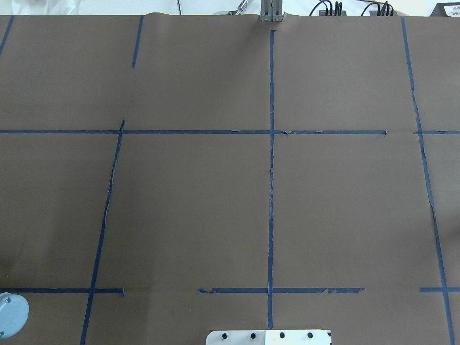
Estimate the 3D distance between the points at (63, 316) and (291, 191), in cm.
58.3
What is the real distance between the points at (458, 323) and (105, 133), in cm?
98.3
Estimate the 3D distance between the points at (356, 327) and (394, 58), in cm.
74.6
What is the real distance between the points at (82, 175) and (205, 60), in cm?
46.2
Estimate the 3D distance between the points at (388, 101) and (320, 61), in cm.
23.2
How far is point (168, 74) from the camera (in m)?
0.962
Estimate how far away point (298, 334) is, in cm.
71.2
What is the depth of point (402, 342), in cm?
72.2
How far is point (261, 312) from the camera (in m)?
0.738
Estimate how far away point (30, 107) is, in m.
0.924
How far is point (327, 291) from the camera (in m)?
0.758
